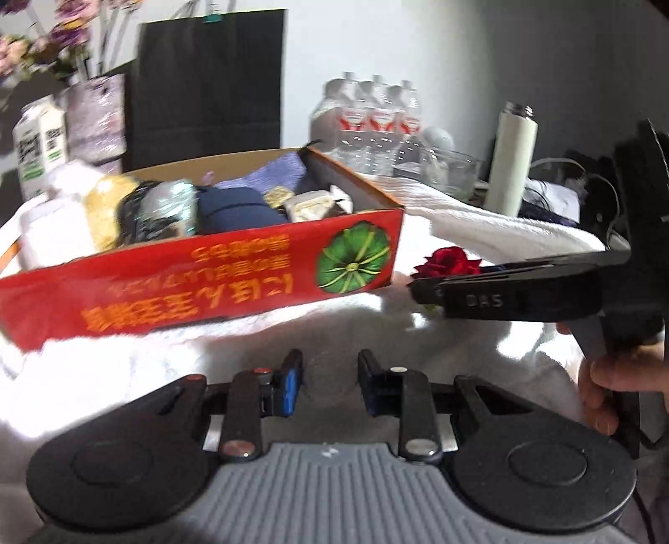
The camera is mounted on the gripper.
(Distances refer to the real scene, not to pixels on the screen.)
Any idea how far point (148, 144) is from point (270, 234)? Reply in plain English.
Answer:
Roughly 386 mm in a straight line.
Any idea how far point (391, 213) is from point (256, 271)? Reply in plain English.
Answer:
Roughly 98 mm in a straight line.
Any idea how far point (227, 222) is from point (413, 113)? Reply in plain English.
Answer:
Roughly 513 mm in a straight line.
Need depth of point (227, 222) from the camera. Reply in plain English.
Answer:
220 mm.
